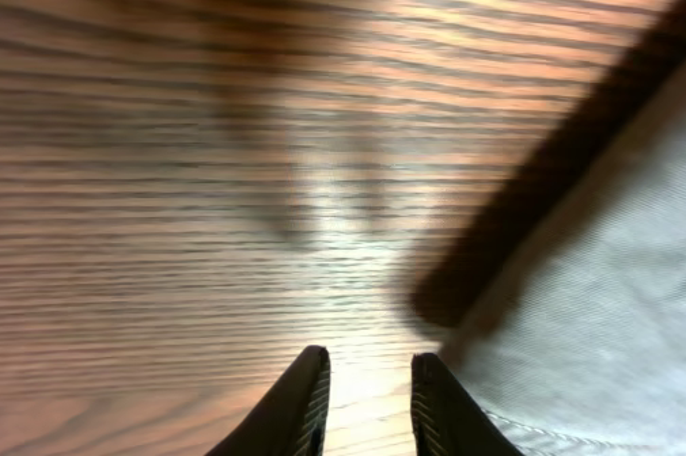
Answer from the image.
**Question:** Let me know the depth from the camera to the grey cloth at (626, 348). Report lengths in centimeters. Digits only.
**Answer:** 13.7

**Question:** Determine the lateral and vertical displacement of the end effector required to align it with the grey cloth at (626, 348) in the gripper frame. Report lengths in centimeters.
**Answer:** 8.0 right, 2.6 down

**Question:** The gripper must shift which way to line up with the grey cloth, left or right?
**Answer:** right

